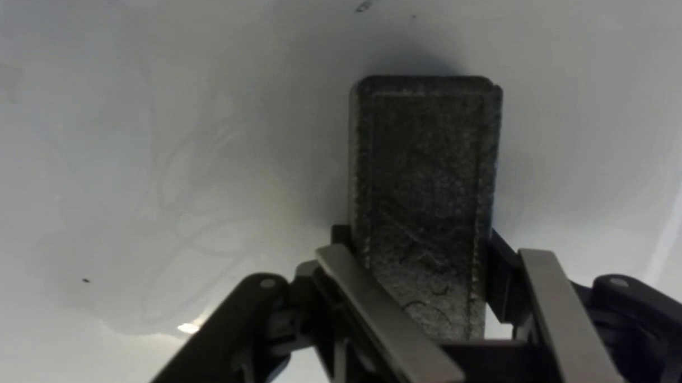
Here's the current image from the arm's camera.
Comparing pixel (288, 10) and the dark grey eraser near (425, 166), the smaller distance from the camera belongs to the dark grey eraser near (425, 166).
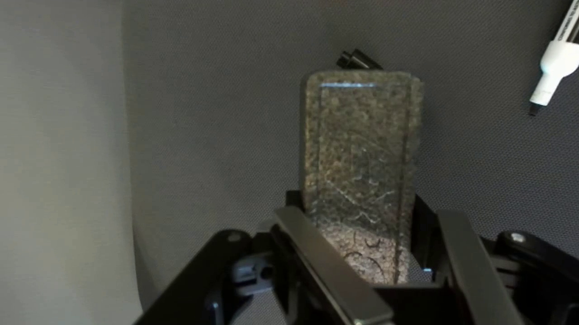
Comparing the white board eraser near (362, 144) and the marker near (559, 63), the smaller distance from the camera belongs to the white board eraser.
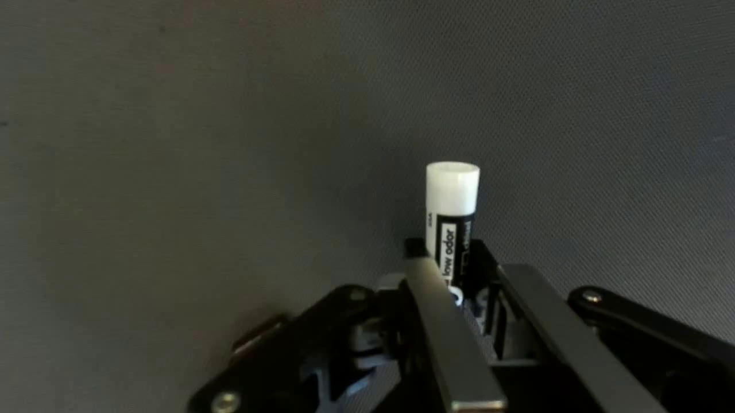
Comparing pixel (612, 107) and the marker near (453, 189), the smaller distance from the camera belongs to the marker near (453, 189).
